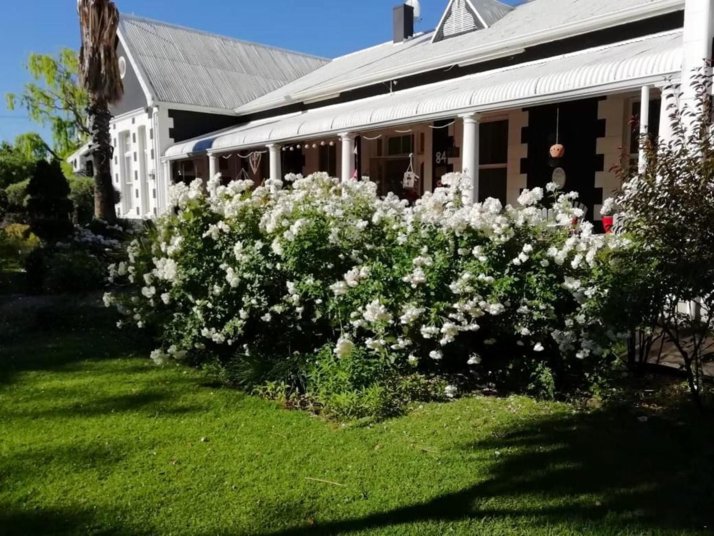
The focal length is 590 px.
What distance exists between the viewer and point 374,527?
9.26 ft

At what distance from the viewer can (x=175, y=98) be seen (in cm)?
1850

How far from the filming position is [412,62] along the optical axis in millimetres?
12672

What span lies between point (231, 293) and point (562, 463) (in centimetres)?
302

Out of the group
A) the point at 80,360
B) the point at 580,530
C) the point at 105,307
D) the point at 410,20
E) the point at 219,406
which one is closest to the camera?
the point at 580,530

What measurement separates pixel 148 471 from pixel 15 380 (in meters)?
2.52

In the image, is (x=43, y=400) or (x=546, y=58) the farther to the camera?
(x=546, y=58)

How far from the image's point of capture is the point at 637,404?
169 inches

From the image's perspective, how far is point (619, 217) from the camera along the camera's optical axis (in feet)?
12.9

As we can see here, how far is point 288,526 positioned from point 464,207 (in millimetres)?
2852

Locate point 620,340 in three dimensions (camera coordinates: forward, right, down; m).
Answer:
(4.16, 1.87, 0.52)

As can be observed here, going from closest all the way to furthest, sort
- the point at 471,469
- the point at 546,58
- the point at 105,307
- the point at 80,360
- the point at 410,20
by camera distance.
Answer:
the point at 471,469 < the point at 80,360 < the point at 105,307 < the point at 546,58 < the point at 410,20

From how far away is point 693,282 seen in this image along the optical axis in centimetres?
324

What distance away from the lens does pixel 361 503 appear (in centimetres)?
306

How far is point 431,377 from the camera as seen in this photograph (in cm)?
495

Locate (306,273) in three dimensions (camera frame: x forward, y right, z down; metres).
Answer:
(4.91, -0.42, 0.04)

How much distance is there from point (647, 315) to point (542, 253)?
1.05 m

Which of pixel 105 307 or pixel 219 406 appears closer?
pixel 219 406

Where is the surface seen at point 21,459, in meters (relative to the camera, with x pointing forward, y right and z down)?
(3.62, -2.07, 1.18)

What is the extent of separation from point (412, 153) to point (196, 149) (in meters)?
6.70

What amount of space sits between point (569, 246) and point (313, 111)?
12303 millimetres

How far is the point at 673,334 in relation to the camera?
5094mm

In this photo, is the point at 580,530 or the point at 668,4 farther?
the point at 668,4
